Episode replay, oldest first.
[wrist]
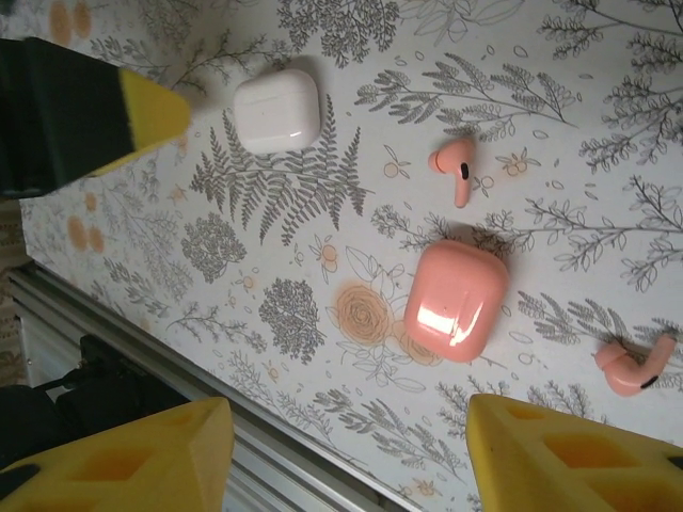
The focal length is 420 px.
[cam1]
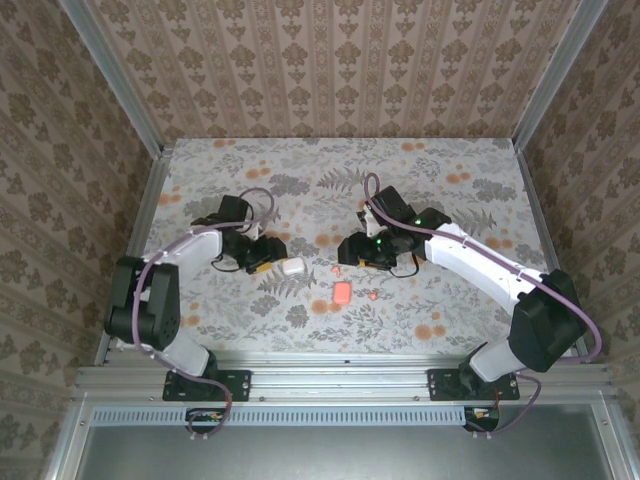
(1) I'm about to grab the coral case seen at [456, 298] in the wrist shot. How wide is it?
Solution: 4.3 centimetres
